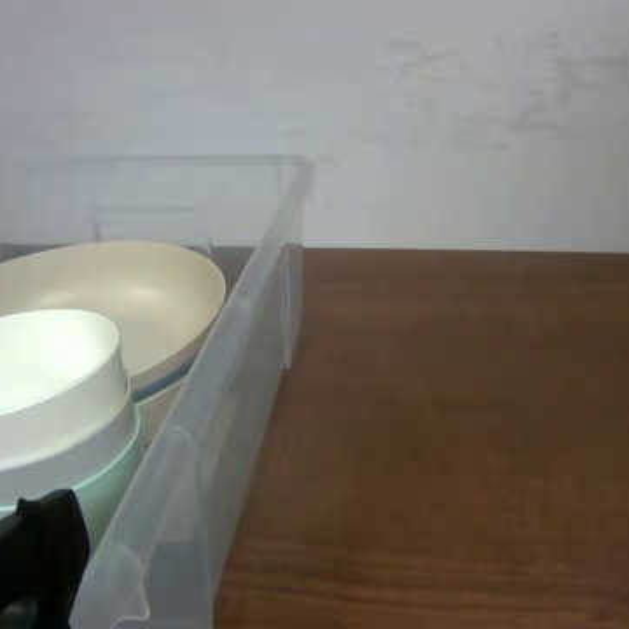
Query: How far ahead of your fingertips is the white bowl located at <9, 387>, counting only the way the gripper faces?
Result: 15.2cm or so.
Query: Distance the end effector must still advance to come level with the large bowl located at <149, 285>?
Result: 32.5cm in the pointing direction.
Query: Is the white bowl located at <9, 387> further left than the gripper is?
Result: yes
Query: Does the large bowl located at <149, 285> appear on the left or right relative to the tool tip?
Result: The answer is left.
